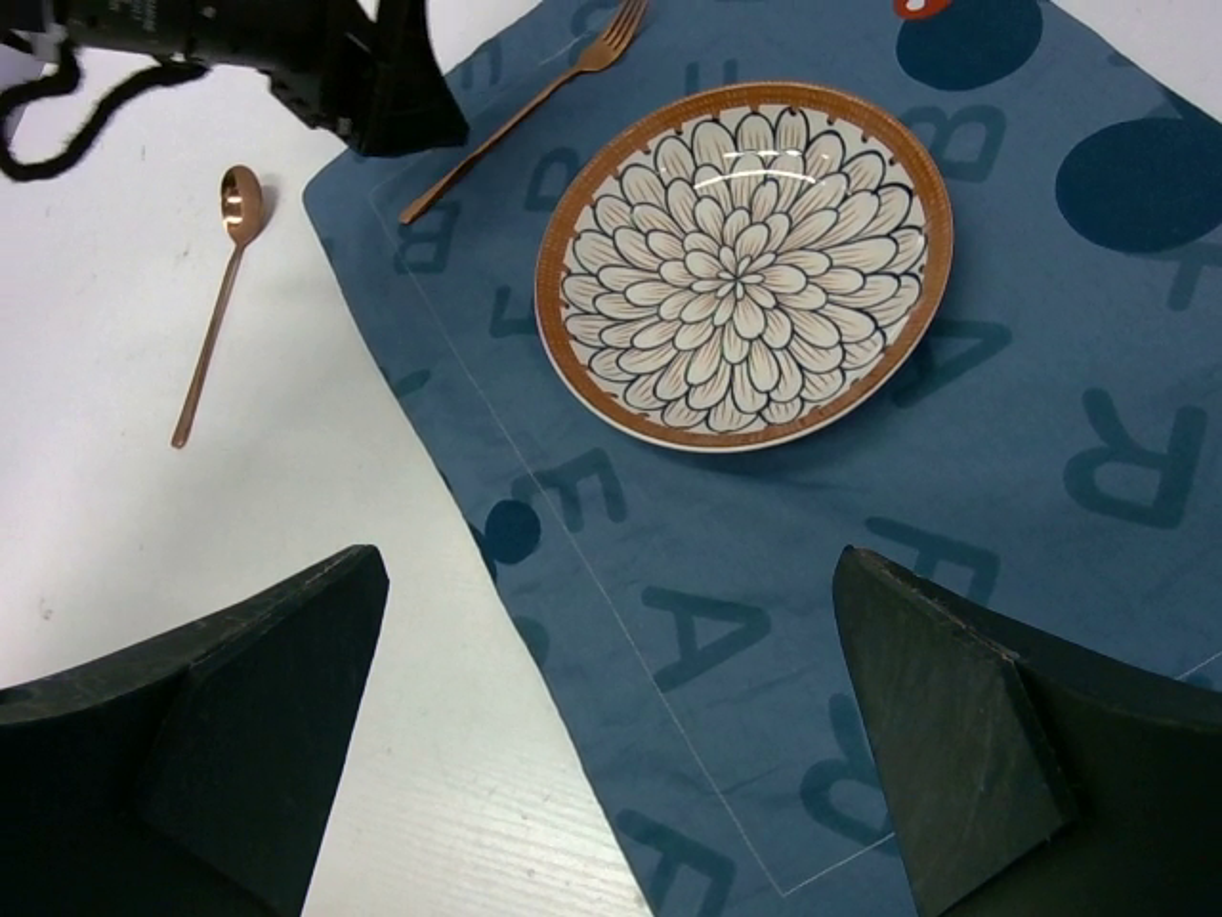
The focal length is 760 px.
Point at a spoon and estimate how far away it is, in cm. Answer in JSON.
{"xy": [239, 186], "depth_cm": 53.2}
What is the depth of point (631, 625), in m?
0.364
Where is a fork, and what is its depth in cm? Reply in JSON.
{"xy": [617, 37], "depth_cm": 48.1}
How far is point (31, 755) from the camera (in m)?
0.061
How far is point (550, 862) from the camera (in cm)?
34.6
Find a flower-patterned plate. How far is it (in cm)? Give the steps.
Position in the image: (745, 262)
Opposite edges: (539, 267), (948, 267)
Size in pixels = 948 - 539 = 409 px
True size: about 20.3 cm
Depth = focal length * true size / size in pixels = 760 * 20.3 / 409 = 37.7 cm
